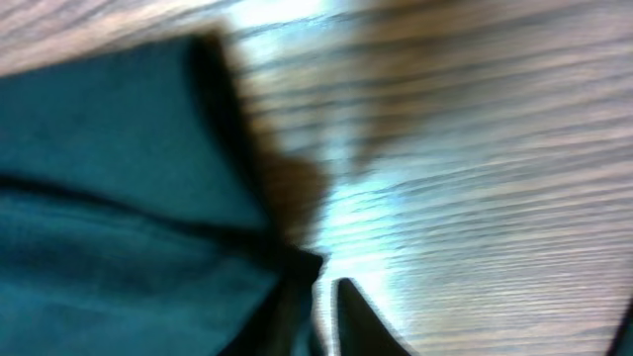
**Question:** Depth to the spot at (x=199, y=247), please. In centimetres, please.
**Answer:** 12.8 cm

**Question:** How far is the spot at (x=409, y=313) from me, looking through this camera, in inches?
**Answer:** 5.9 in

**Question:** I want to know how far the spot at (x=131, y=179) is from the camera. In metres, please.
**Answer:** 0.115 m

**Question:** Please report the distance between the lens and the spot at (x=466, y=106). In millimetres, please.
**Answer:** 90 mm

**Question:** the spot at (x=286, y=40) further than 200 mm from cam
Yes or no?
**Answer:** no

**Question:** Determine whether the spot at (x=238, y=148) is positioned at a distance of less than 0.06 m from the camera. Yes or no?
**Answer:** no

